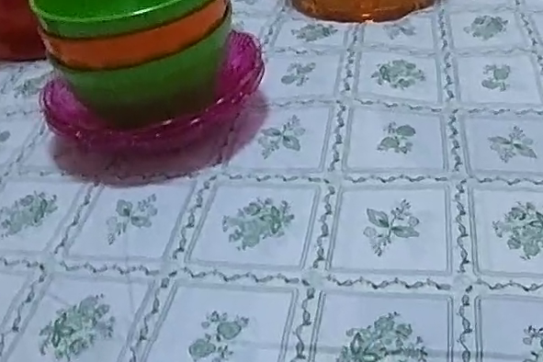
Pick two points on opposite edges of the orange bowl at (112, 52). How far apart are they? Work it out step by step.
Real span ≈ 13.4 cm
Opposite edges: (52, 57), (229, 12)
Span in the image = √((229 - 52)² + (57 - 12)²) = 183 px
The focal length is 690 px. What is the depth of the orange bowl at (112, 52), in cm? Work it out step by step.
Distance = focal length × real span / span in the image = 690 × 13.4 / 183 = 50.5 cm
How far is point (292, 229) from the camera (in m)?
0.439
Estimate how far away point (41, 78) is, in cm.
67.7
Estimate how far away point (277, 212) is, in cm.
45.3
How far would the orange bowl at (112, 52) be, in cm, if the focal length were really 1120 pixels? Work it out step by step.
Distance = focal length × real span / span in the image = 1120 × 13.4 / 183 = 82.0 cm
